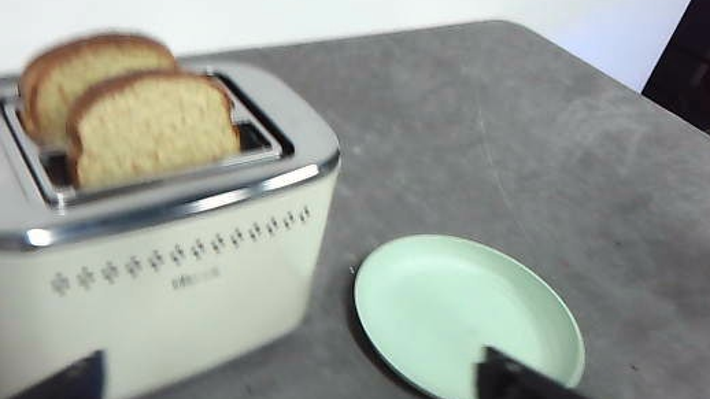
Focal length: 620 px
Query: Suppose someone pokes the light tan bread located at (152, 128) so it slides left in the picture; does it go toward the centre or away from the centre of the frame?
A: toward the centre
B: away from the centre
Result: B
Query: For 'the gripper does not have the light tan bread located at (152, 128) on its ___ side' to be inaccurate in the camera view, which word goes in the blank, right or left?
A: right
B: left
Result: B
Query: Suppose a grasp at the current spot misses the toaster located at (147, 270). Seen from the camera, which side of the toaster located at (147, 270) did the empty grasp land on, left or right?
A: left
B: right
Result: B
